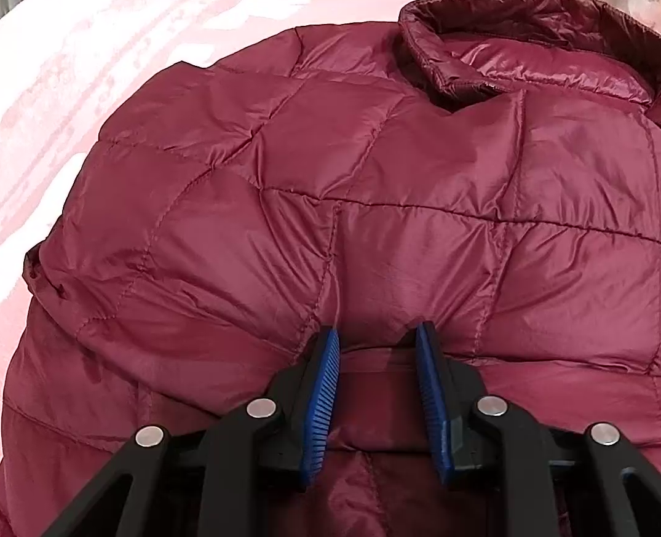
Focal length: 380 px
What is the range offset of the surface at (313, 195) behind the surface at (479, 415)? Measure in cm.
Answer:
~6.5 centimeters
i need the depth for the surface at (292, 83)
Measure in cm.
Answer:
~18.6 centimeters
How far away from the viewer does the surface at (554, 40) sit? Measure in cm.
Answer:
~21.7 centimeters
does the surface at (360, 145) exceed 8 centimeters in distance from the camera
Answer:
Yes
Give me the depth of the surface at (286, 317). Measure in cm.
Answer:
~12.0 centimeters
